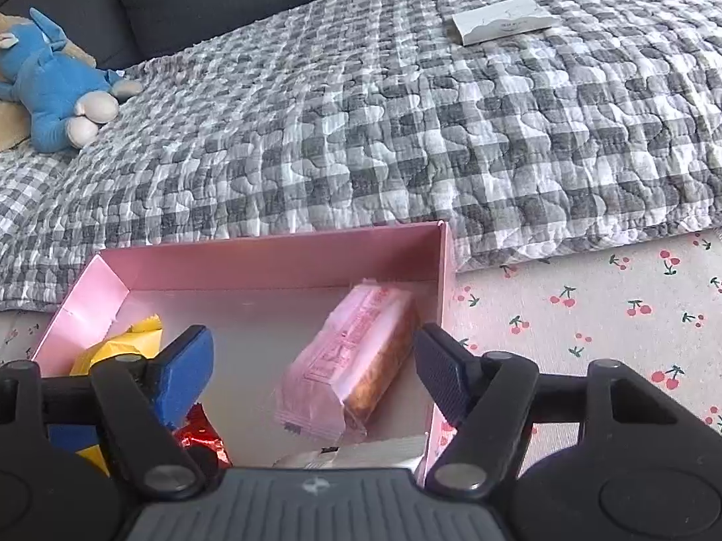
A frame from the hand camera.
grip width for the pink bar wrapper = 4.3 cm
more remote of the cherry-print cloth at column 676, row 308 and the shallow pink-lined cardboard box = the shallow pink-lined cardboard box
the pink bar wrapper depth (from camera) = 21.8 cm
